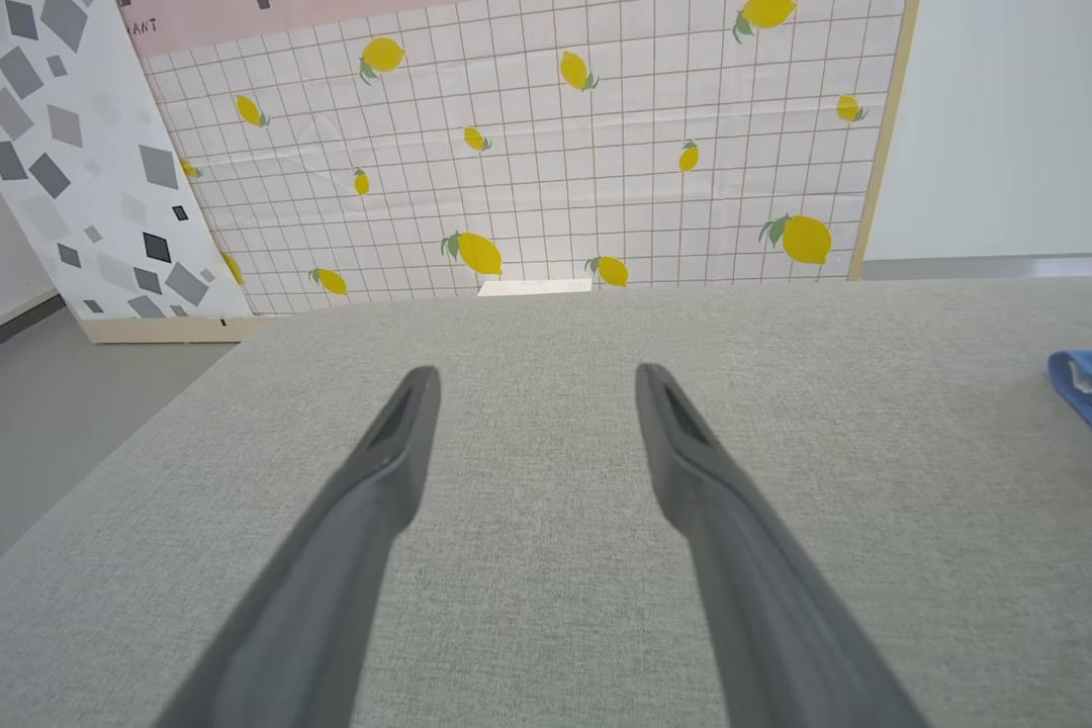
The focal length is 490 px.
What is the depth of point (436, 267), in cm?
101.6
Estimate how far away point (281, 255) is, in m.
1.073
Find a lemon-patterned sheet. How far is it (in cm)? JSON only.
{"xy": [444, 148], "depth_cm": 87.8}
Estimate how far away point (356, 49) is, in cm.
81.1
